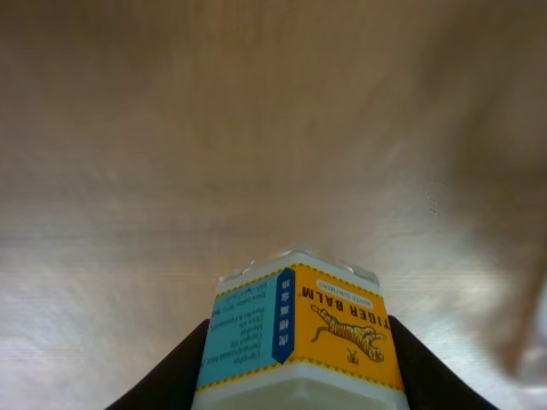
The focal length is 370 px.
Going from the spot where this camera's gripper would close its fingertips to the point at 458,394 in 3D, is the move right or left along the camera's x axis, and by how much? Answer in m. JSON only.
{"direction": "right", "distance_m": 0.023}

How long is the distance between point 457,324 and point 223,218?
14.6 cm

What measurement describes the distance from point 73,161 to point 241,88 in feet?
0.269

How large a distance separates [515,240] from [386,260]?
7.0 centimetres

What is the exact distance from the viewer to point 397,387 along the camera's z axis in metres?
0.067

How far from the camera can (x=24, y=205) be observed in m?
0.180

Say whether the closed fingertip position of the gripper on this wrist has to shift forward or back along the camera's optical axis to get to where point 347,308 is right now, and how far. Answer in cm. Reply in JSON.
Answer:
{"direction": "back", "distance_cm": 1.8}

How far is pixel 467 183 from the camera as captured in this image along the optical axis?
0.175 m

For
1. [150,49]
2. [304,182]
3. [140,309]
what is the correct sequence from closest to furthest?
1. [150,49]
2. [304,182]
3. [140,309]

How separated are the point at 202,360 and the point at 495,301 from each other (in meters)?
0.190

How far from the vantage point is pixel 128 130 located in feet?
0.548

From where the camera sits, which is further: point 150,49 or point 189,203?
point 189,203

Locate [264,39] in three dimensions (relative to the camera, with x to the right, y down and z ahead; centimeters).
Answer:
(-0.3, -6.8, 15.3)

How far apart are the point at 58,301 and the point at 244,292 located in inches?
6.27

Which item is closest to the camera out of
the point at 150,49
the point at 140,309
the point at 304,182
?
the point at 150,49

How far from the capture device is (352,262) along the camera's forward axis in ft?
0.625

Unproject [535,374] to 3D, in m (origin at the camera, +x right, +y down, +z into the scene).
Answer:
(0.166, 0.108, 0.220)

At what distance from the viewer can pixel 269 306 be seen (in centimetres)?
7.4

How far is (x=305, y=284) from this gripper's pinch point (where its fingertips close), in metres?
0.026

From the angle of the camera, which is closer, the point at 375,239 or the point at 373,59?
the point at 373,59

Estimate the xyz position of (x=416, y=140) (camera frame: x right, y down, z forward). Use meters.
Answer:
(0.067, -0.030, 0.167)

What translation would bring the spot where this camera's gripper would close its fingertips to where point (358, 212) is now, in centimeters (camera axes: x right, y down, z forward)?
(3.5, -3.0, 8.5)

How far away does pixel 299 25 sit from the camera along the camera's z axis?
151mm

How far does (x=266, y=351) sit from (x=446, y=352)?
0.628ft

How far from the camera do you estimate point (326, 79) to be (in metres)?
0.158

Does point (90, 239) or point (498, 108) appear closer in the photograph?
point (498, 108)

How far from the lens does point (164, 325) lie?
20.4cm
